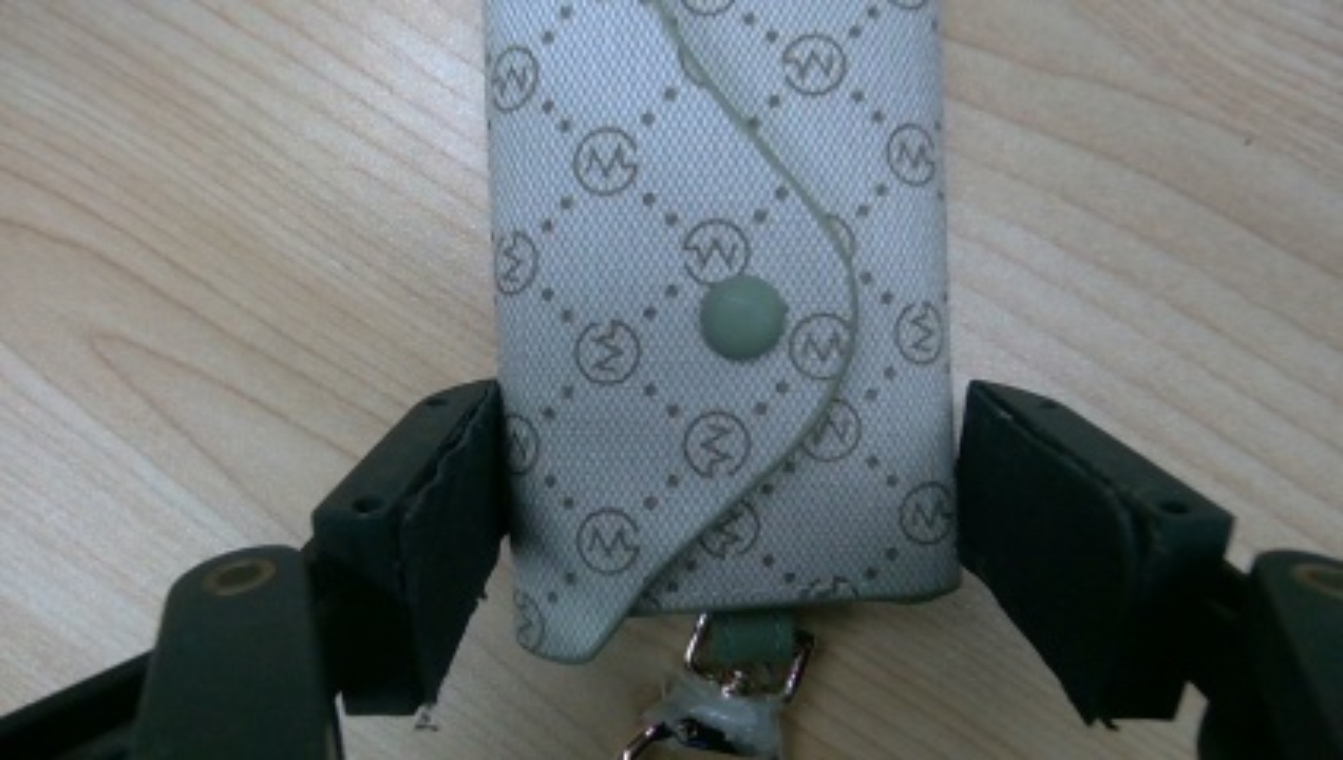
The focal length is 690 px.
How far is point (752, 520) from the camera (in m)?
0.092
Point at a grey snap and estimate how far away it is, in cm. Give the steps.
Pixel: (739, 318)
Edge pixels: (711, 286), (771, 347)
Size in pixels = √((771 − 711)² + (347 − 286)²) = 86 px
True size ≈ 1.1 cm
Depth = focal length × true size / size in pixels = 690 × 1.1 / 86 = 8.8 cm
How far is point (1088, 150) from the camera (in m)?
0.110
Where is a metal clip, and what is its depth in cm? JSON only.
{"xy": [714, 720], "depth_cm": 10.3}
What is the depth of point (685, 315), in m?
0.077
